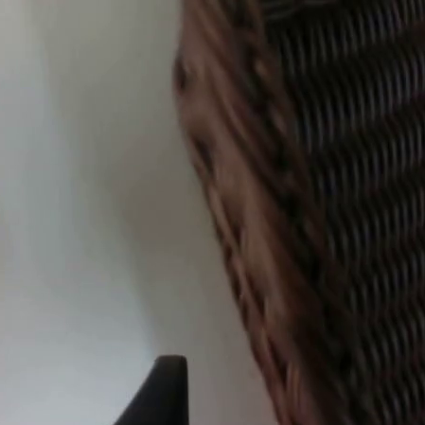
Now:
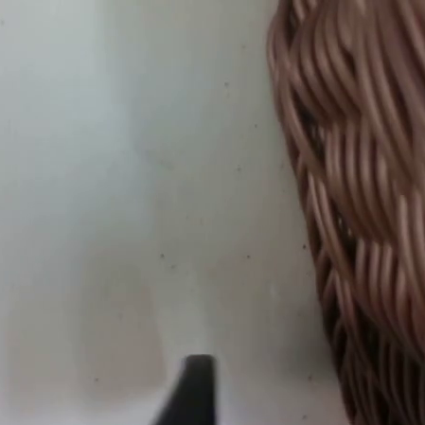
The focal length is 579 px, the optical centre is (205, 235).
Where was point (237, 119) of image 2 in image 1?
[161, 148]
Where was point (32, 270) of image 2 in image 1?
[16, 265]
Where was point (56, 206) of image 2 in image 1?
[30, 219]
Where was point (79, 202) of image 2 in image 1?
[47, 215]
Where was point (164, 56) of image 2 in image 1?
[102, 107]
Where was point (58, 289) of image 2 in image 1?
[35, 278]
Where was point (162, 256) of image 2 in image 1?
[110, 251]
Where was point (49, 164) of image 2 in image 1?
[24, 189]
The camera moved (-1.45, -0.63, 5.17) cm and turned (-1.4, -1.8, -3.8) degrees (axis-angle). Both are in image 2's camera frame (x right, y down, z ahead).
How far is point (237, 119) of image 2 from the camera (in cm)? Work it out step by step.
In image 1: (161, 148)
Lens distortion: small
Corrected for the turn = (161, 148) rotated by (1.4, 1.8, 3.8) degrees = (185, 132)
Shift in x = 185 − 237 = -52 px
Pixels from centre = 185 − 205 = -20 px
Depth = (focal length × move right − pixels from centre × move ahead) / shift = (579 × (-1.45) − (-20) × 5.17) / (-52) = (-839.55 − (-103.4)) / (-52) = -736.15 / (-52) = 14.2 cm
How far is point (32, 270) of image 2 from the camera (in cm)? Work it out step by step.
In image 1: (16, 265)
Lens distortion: small
Corrected for the turn = (16, 265) rotated by (1.4, 1.8, 3.8) degrees = (35, 239)
Shift in y = 239 − 270 = -31 px
Pixels from centre = 239 − 235 = 4 px
Depth = (focal length × move down − pixels from centre × move ahead) / shift = (579 × (-0.63) − 4 × 5.17) / (-31) = (-364.77 − 20.68) / (-31) = -385.45 / (-31) = 12.4 cm
